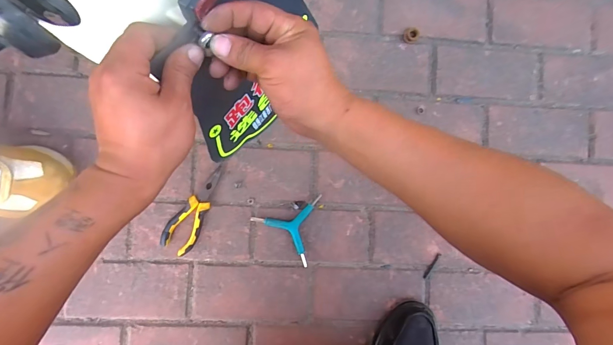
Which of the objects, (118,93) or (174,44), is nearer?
(118,93)

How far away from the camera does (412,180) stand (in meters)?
0.25

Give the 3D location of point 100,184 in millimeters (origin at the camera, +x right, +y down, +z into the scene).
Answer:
(-143, 9, 223)

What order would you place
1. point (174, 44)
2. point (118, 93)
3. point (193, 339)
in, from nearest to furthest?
point (118, 93) < point (174, 44) < point (193, 339)

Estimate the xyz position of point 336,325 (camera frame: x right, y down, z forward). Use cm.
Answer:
(5.0, 25.5, 53.1)

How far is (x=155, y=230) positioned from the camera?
51.3cm

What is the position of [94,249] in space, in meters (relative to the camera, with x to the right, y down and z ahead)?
(-0.153, 0.056, 0.231)

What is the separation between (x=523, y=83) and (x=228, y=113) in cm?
50.6

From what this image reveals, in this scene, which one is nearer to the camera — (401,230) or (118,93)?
(118,93)

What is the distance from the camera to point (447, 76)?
0.55 meters

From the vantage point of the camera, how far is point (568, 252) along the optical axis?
0.22 m

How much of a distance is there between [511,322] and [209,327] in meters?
0.52

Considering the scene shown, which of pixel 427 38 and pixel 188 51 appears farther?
pixel 427 38

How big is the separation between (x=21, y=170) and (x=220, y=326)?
0.37 meters

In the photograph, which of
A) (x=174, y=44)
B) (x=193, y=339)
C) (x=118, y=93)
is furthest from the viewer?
(x=193, y=339)

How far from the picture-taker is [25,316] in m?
0.20

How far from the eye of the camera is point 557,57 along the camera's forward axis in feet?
1.83

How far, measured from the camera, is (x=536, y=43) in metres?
0.56

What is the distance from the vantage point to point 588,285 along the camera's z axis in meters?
0.21

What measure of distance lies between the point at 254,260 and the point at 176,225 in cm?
13.7

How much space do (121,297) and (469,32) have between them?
726 millimetres

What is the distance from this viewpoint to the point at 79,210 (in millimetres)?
211

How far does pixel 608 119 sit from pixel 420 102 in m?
0.32
